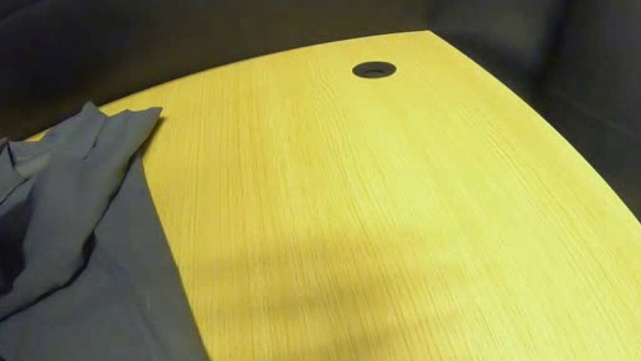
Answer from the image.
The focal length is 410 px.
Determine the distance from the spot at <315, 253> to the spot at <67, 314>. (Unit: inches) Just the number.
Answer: 8.1
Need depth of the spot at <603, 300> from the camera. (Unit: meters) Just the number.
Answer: 0.206
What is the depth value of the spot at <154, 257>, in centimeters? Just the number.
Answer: 28.5
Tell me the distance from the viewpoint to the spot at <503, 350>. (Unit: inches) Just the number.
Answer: 7.7
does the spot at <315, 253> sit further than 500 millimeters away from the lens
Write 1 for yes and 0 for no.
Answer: 0
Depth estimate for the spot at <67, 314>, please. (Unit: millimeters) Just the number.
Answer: 252
